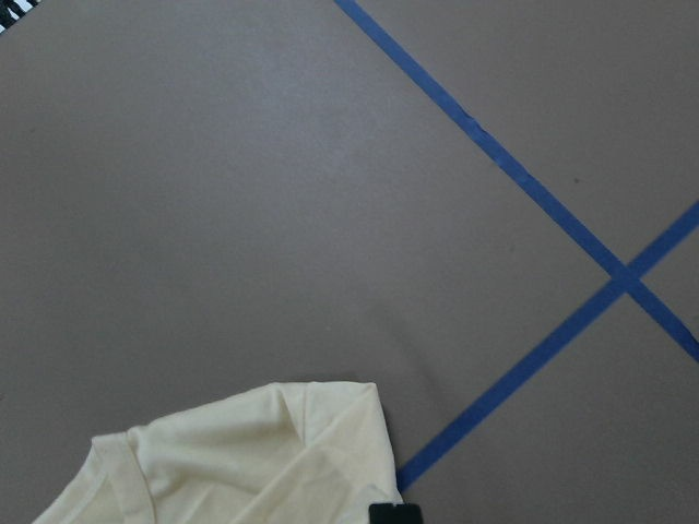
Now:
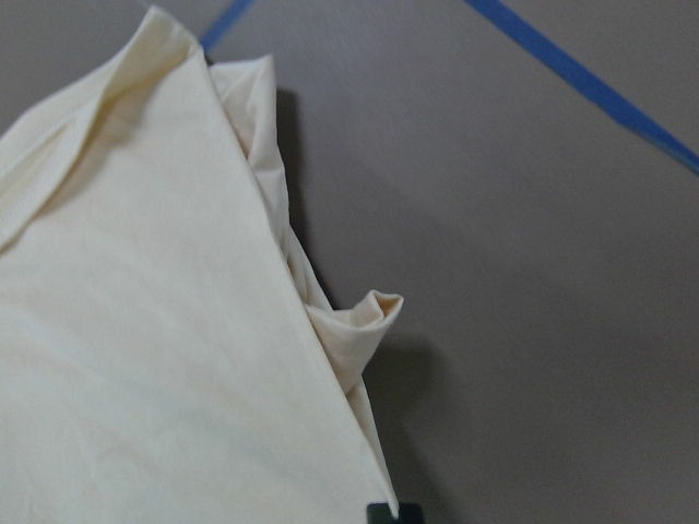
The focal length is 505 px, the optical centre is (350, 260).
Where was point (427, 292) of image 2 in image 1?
out of view
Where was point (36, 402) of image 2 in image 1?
out of view
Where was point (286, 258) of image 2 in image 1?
out of view
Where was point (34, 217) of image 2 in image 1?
out of view
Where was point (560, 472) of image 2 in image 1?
out of view
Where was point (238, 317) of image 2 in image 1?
out of view
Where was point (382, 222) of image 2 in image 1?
out of view
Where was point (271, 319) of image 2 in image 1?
out of view
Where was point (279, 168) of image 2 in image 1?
out of view
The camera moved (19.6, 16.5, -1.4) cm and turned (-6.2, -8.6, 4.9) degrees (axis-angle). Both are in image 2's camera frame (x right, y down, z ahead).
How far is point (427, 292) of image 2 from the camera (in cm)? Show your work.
In image 1: out of view, so can't triangulate
Depth ≈ 23.4 cm
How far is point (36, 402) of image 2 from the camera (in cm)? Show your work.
In image 1: out of view, so can't triangulate
Depth ≈ 26.2 cm
